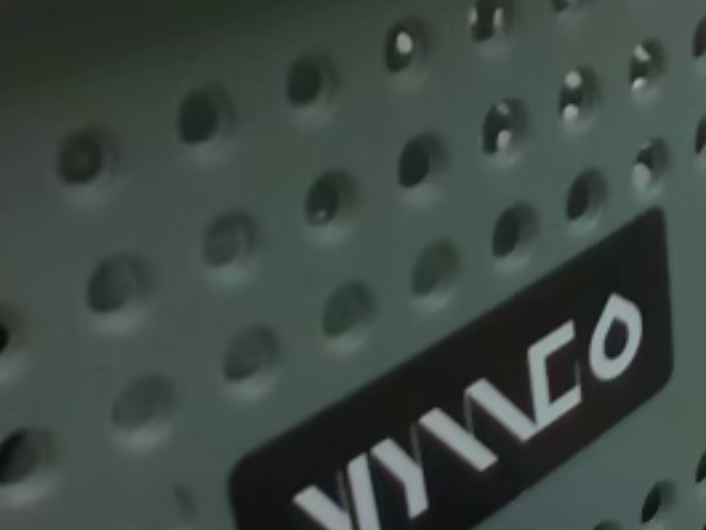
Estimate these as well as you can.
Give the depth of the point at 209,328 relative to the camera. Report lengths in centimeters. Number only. 12.8
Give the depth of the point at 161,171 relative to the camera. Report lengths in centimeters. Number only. 12.1
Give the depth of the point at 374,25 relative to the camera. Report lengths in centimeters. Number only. 13.1
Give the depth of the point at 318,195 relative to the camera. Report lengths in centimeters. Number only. 13.4
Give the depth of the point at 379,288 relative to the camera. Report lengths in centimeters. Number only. 13.9
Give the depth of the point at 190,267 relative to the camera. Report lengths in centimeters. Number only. 12.5
